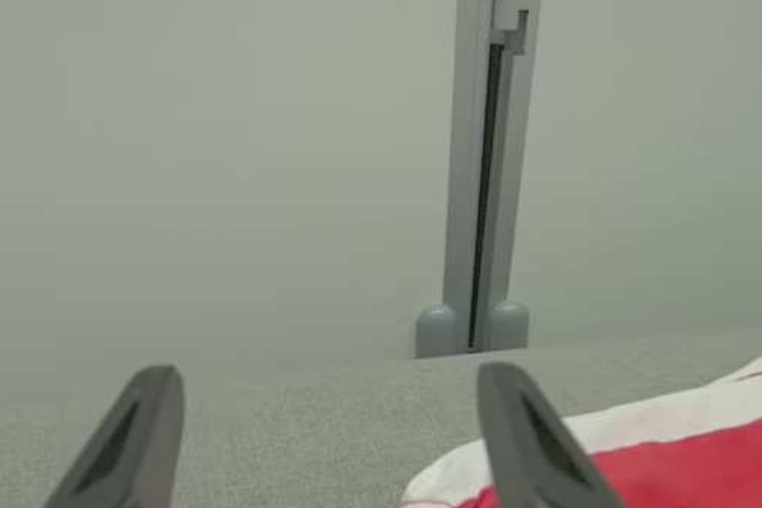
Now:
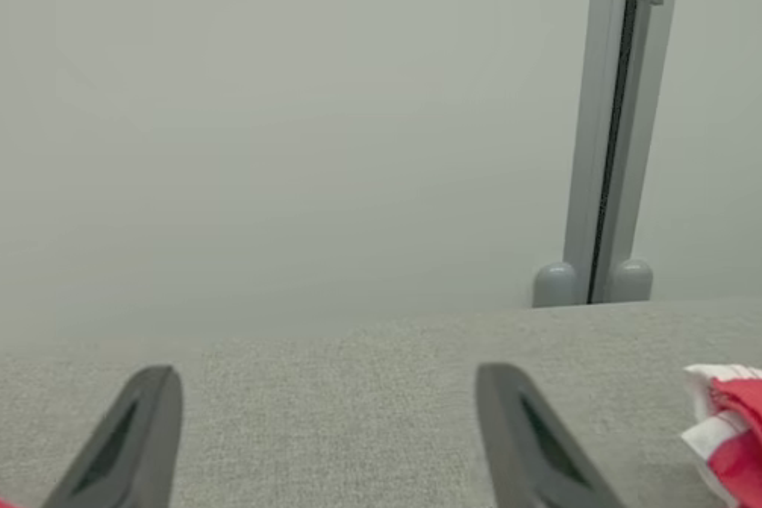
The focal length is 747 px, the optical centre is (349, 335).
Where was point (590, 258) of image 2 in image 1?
[469, 300]
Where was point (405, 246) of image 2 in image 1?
[284, 293]
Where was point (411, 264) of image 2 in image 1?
[291, 311]
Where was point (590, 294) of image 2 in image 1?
[470, 336]
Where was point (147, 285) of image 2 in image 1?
[11, 341]
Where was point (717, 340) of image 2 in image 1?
[577, 393]
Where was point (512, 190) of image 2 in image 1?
[389, 235]
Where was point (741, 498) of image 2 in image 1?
out of view
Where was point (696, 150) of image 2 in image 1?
[564, 194]
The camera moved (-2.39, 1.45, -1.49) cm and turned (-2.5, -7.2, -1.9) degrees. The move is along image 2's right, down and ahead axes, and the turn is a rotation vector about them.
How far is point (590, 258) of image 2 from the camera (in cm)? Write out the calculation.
Match in image 1: (469, 300)
Lens distortion: small
Corrected for the turn = (469, 300) rotated by (2.5, 7.2, 1.9) degrees = (570, 271)
Disparity in x = 570 − 590 = -20 px
Pixels from centre = 570 − 349 = 221 px
Depth = (focal length × move right − pixels from centre × move ahead) / disparity = (747 × (-2.39) − 221 × (-1.49)) / (-20) = (-1785.33 − (-329.29)) / (-20) = -1456.04 / (-20) = 72.8 cm
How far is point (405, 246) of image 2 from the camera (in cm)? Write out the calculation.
Match in image 1: (284, 293)
Lens distortion: small
Corrected for the turn = (284, 293) rotated by (2.5, 7.2, 1.9) degrees = (380, 260)
Disparity in x = 380 − 405 = -25 px
Pixels from centre = 380 − 349 = 31 px
Depth = (focal length × move right − pixels from centre × move ahead) / disparity = (747 × (-2.39) − 31 × (-1.49)) / (-25) = (-1785.33 − (-46.19)) / (-25) = -1739.14 / (-25) = 69.6 cm
